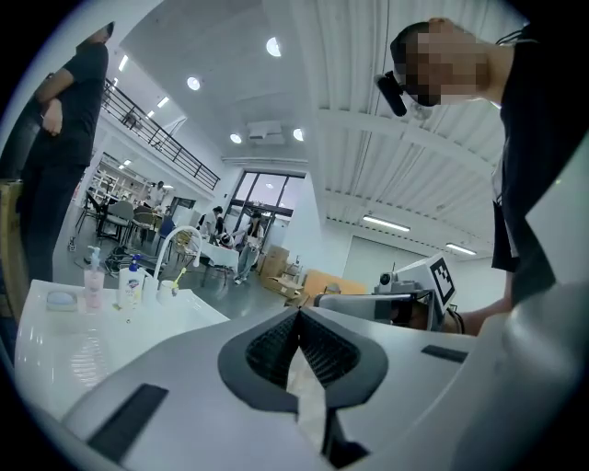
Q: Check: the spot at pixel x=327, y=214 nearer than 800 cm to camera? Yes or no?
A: yes
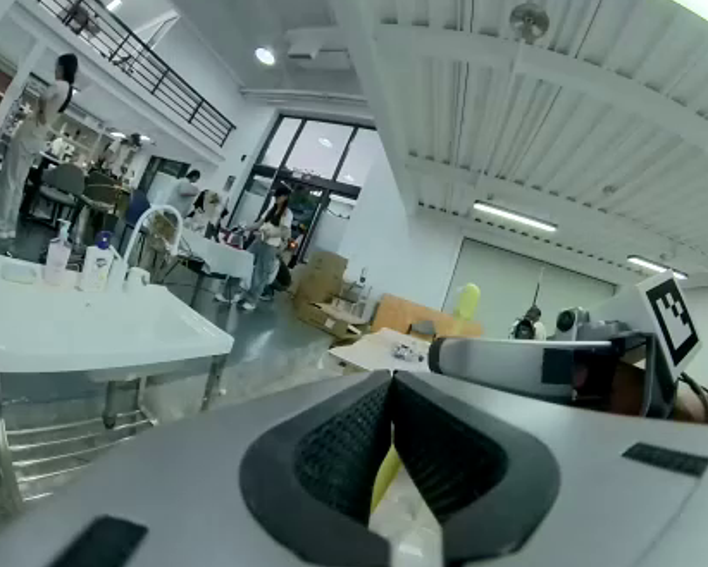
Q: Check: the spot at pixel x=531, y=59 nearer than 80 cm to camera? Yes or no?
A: no
